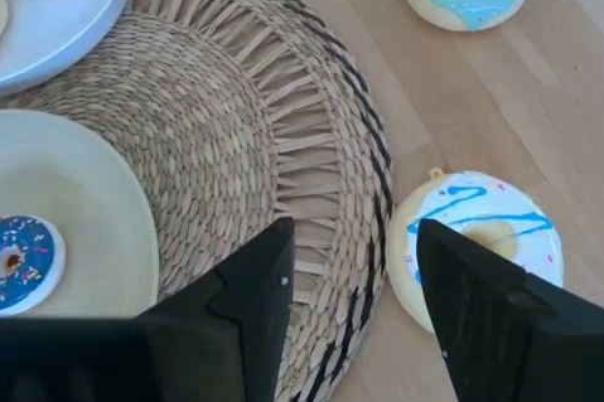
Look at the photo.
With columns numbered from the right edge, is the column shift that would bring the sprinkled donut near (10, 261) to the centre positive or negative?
negative
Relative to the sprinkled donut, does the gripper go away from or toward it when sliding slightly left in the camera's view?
toward
